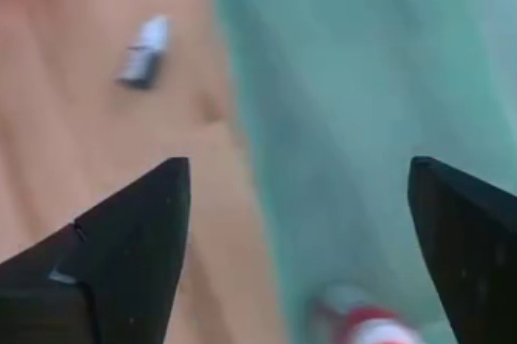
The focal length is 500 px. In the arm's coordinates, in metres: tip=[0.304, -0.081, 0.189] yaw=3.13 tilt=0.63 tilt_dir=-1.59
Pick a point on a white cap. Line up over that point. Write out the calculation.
White cap: at (366, 343)
Going straight down, the gripper lands at: (280, 222)
Offset right in the image ≈ 0.030 m
Offset up in the image ≈ -0.051 m
Image right, in the arm's axes = (cos(yaw), sin(yaw)) = (cos(3.13), sin(3.13)) = (-1.000, 0.012)
Image up, in the arm's axes = (-sin(yaw), cos(yaw)) = (-0.012, -1.000)
Move = offset right × image right + offset up × image up = 0.030 × (-1.000, 0.012) + (-0.051) × (-0.012, -1.000) = (-0.029, 0.051) m
Target = tip + move = (0.304, -0.081) + (-0.029, 0.051) = (0.275, -0.030) m
Distance to move = √((-0.029)² + 0.051²) = 0.059 m
Lined up to begin with (within 0.02 m)? 0.059 ≥ 0.02, so no
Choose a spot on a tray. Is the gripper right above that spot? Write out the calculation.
Tray: at (420, 87)
Going straight down, the gripper lands at: (280, 222)
Offset right in the image ≈ 0.093 m
Offset up in the image ≈ 0.086 m
Image right, in the arm's axes = (cos(yaw), sin(yaw)) = (cos(3.13), sin(3.13)) = (-1.000, 0.012)
Image up, in the arm's axes = (-sin(yaw), cos(yaw)) = (-0.012, -1.000)
Move = offset right × image right + offset up × image up = 0.093 × (-1.000, 0.012) + 0.086 × (-0.012, -1.000) = (-0.094, -0.085) m
Target = tip + move = (0.304, -0.081) + (-0.094, -0.085) = (0.210, -0.166) m
Distance to move = √((-0.094)² + (-0.085)²) = 0.127 m
Lined up (within 0.02 m)? 0.127 ≥ 0.02, so no
